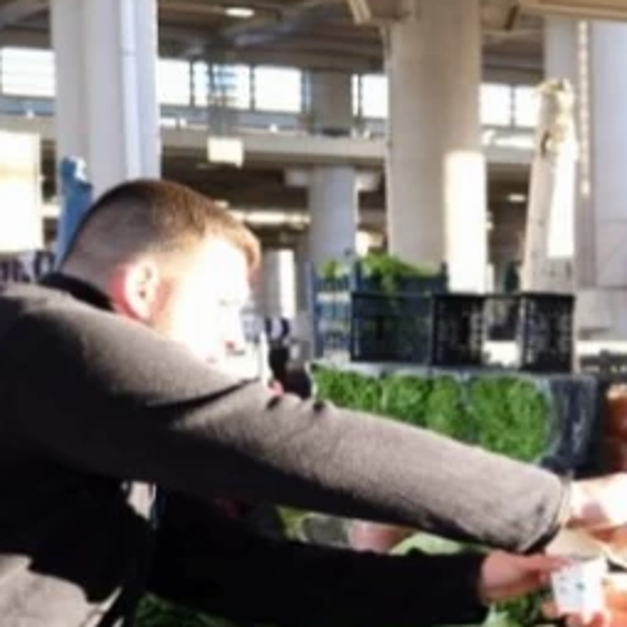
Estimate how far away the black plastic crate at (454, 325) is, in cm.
872.7
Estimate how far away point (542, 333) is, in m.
8.62
